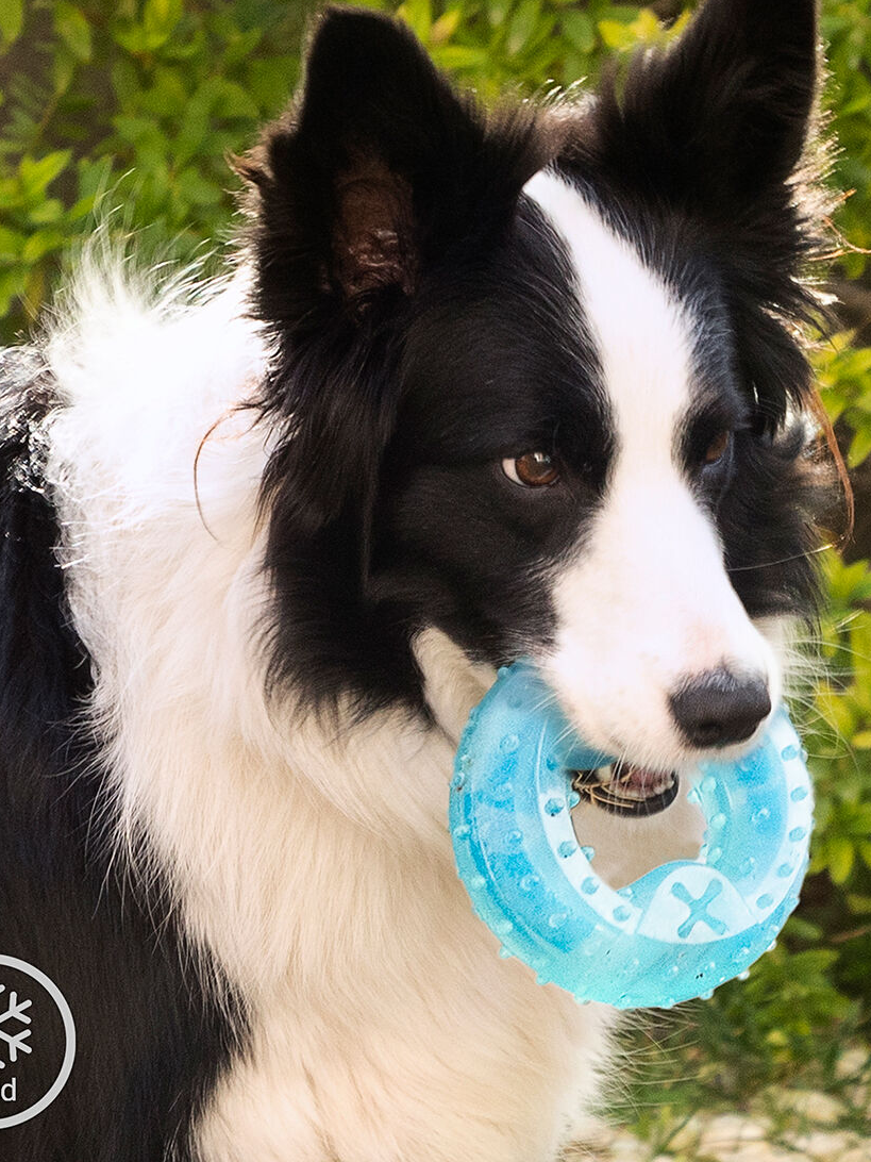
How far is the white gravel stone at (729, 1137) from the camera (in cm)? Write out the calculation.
Opposite edges: (697, 1149), (772, 1149)
Actual size ≈ 16.1 cm
Apparent size = 772 - 697 = 75 px
Focal length ≈ 1650 px
Distance from the camera = focal length * actual size / apparent size = 1650 * 16.1 / 75 = 354.2 cm
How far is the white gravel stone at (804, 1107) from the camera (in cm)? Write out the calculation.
Opposite edges: (772, 1105), (847, 1109)
Actual size ≈ 16.6 cm
Apparent size = sqrt((847 - 772)^2 + (1109 - 1105)^2) = 75 px
Distance from the camera = focal length * actual size / apparent size = 1650 * 16.6 / 75 = 365.2 cm
